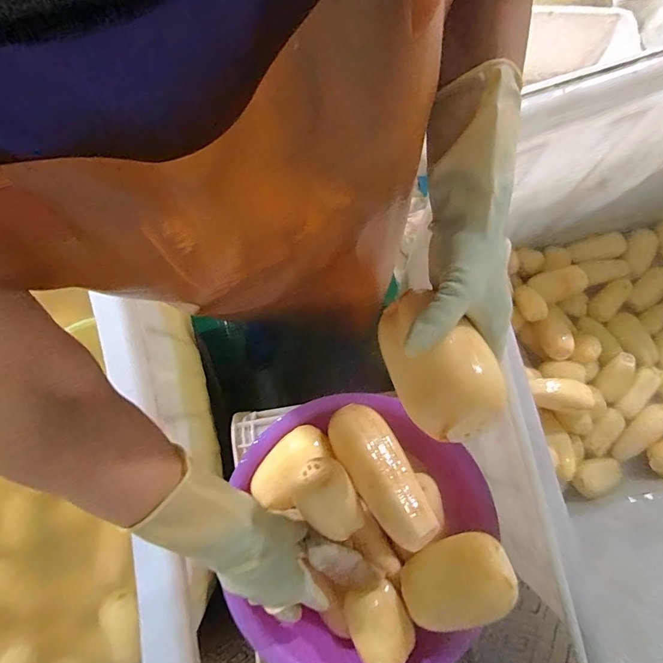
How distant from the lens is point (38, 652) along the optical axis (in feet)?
2.355

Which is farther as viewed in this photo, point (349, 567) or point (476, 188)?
point (349, 567)

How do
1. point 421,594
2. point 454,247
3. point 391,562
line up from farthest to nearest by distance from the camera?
point 391,562 > point 421,594 > point 454,247

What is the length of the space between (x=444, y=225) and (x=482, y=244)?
3.7cm

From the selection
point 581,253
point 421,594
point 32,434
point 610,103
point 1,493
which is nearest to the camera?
point 32,434

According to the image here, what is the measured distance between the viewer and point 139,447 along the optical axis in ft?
0.989

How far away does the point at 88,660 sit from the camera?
716 mm

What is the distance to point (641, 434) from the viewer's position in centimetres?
99.2

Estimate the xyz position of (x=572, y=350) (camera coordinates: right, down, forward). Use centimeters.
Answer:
(57.8, 4.5, 97.0)

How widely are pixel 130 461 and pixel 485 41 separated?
403 mm

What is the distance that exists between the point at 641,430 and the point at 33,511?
1.353 m

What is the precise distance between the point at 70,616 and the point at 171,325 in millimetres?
562

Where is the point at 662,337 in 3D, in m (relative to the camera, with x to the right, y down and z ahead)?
(0.844, 0.015, 1.029)

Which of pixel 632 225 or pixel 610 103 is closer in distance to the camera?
pixel 610 103

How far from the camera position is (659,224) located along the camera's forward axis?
1077 millimetres

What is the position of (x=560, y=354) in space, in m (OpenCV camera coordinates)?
(0.559, 0.056, 0.985)

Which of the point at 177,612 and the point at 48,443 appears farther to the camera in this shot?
the point at 177,612

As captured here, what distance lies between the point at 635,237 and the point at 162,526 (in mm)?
1267

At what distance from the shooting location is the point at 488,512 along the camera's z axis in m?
0.504

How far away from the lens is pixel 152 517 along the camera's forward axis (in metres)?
0.316

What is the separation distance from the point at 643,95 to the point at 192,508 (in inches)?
33.24

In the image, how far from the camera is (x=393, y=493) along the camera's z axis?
0.449 m

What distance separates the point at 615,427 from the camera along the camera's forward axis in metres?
1.001
